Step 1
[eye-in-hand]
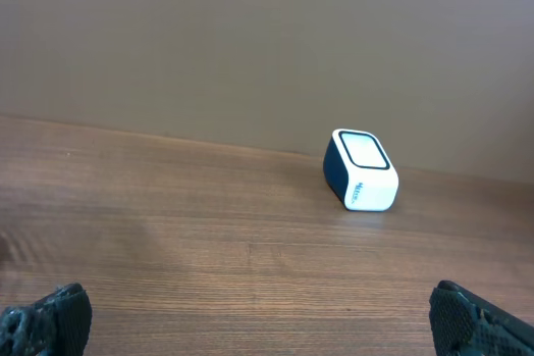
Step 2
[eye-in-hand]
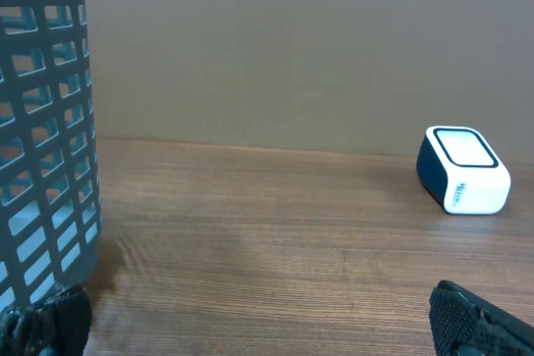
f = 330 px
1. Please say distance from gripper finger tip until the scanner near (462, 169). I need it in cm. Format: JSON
{"value_cm": 44.5}
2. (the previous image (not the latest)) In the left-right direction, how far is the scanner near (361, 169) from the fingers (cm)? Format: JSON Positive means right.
{"right_cm": 14.8}
